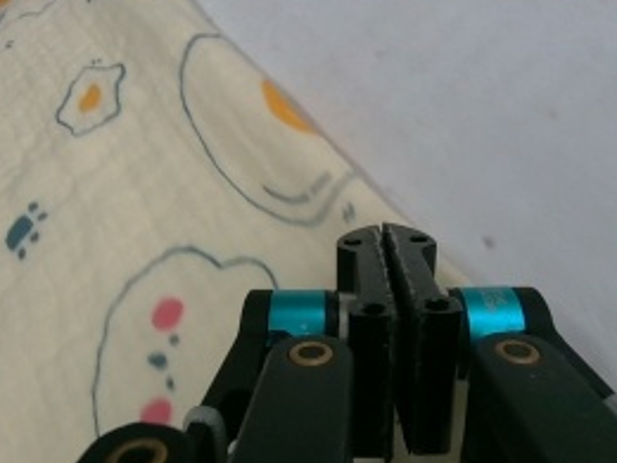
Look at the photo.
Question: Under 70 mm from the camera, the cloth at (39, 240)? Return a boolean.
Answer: False

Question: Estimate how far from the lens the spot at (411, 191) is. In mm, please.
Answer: 122

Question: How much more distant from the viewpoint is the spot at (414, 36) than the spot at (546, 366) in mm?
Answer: 79

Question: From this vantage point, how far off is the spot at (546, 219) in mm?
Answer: 108

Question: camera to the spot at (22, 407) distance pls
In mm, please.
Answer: 134

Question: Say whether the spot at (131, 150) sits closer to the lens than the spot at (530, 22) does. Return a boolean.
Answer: False

